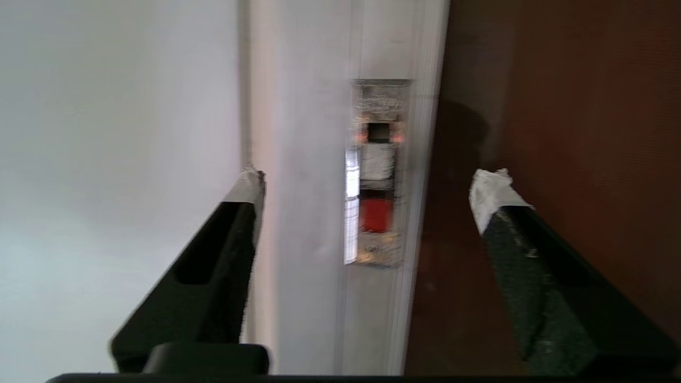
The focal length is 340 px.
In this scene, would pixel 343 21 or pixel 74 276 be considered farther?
pixel 74 276

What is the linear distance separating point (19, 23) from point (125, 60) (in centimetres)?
13.6

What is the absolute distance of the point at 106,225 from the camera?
0.444m

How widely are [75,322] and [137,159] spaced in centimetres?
27.7

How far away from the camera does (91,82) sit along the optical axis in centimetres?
39.8

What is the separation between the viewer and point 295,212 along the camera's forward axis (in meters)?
0.370

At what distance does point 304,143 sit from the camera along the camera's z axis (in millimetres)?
348

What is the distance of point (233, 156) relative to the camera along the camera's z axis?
0.391 metres

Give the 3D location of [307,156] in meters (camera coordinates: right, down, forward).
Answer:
(-0.035, -0.036, 0.350)

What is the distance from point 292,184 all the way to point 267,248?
8.5cm

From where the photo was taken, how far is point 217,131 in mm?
387

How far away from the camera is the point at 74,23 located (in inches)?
15.08

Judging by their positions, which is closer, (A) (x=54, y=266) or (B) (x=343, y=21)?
(B) (x=343, y=21)

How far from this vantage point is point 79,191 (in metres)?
0.438

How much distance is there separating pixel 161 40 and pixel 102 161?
0.562 ft

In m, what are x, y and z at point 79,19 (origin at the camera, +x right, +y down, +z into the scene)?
(-0.294, -0.192, 0.381)
